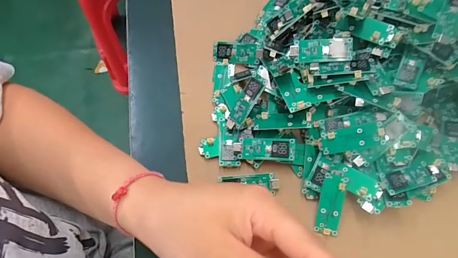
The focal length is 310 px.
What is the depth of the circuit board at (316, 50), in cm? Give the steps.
Edge pixels: (287, 53), (352, 50)
Real span ≈ 5.5 cm
Apparent span = √((352 − 287)² + (53 − 50)²) = 65 px
Distance from the camera = focal length × real span ÷ apparent span = 310 × 5.5 ÷ 65 = 26.2 cm
